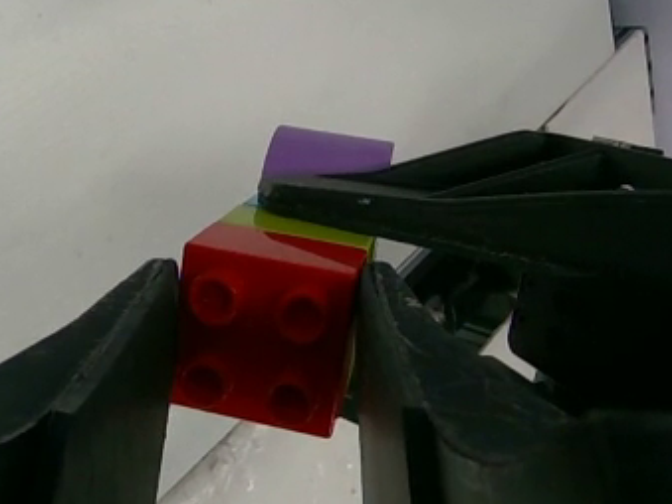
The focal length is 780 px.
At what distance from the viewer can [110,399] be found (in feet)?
0.303

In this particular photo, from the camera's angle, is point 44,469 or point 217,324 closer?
point 44,469

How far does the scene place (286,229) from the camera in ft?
0.515

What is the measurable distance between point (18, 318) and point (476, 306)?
1.129 feet

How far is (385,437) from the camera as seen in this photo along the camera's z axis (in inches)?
3.64

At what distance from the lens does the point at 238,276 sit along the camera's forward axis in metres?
0.138

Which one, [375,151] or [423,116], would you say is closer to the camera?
[375,151]

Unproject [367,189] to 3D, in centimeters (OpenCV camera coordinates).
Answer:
(0.7, -1.4, 16.7)

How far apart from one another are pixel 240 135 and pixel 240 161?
0.014 metres

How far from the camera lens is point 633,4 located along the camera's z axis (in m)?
0.711

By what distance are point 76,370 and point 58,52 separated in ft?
0.878

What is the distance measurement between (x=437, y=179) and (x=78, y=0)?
0.696 ft

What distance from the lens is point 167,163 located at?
376mm

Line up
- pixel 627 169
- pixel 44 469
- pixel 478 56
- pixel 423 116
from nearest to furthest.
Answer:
pixel 44 469 → pixel 627 169 → pixel 423 116 → pixel 478 56

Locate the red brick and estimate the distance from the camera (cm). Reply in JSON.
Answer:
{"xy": [266, 342], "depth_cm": 14.1}

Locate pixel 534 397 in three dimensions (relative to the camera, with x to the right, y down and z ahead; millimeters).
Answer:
(21, 16, 87)

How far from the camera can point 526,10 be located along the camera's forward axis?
0.585 m

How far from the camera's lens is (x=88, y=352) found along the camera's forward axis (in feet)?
0.317
